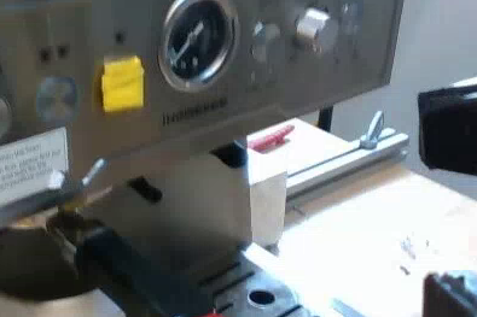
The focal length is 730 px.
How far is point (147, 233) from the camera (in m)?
0.500
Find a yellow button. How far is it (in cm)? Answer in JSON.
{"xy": [121, 78], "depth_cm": 29.3}
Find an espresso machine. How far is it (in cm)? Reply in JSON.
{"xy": [22, 45], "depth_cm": 26.2}
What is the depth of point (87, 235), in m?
0.334
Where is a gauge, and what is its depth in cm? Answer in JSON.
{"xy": [202, 21], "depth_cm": 31.7}
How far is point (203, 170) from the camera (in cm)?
51.2
